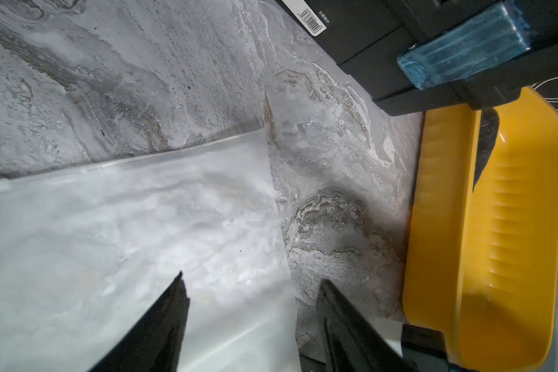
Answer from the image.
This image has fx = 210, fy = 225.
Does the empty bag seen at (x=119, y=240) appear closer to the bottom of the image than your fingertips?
no
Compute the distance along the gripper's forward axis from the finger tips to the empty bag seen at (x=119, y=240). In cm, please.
7.3 centimetres
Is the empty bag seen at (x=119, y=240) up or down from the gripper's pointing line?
down
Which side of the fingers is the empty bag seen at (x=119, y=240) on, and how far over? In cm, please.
11.3 centimetres to the left
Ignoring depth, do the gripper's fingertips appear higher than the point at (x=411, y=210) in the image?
no
